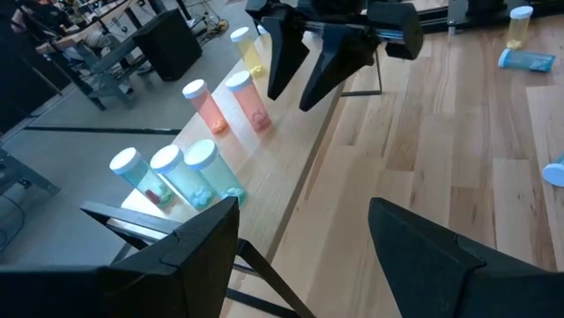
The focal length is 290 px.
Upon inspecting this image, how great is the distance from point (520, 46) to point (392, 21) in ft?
1.294

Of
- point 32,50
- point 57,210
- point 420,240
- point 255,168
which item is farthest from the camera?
point 32,50

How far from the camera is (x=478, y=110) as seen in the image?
0.414m

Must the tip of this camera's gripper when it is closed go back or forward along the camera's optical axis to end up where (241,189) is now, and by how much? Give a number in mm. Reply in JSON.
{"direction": "forward", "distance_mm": 139}

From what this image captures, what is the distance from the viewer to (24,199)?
2556 millimetres

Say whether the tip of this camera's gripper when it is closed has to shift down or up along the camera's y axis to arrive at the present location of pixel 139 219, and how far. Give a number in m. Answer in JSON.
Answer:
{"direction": "down", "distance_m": 0.029}

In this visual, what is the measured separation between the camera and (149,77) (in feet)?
12.082

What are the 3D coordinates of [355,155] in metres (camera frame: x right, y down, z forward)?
(0.110, -0.010, 0.439)

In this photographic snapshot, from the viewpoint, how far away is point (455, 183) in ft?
1.148

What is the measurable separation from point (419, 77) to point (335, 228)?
33.2 centimetres

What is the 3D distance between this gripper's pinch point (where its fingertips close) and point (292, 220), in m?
0.293

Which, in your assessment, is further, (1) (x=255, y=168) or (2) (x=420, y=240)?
(1) (x=255, y=168)

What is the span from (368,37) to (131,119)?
3.184 metres

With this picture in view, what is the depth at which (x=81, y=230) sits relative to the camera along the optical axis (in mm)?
1997

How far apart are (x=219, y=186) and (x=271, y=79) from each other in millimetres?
123

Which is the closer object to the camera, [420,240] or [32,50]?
[420,240]

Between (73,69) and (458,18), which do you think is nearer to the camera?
(458,18)

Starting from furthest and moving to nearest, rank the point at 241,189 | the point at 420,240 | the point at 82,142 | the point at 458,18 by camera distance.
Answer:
the point at 82,142, the point at 458,18, the point at 241,189, the point at 420,240

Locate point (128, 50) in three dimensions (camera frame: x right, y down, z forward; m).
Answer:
(-1.802, -1.276, 3.276)

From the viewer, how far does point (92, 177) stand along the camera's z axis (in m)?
2.420

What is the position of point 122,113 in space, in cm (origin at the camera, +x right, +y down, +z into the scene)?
(-179.7, -52.9, 315.0)

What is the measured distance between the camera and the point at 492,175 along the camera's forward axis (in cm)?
34.0

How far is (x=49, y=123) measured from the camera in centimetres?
374.5

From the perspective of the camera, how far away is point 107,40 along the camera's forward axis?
321.7 cm

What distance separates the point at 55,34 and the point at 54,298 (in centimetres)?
378.9

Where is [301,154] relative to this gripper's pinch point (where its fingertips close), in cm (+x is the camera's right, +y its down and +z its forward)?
(0.6, -2.6, 15.5)

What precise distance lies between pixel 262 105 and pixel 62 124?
4.276 metres
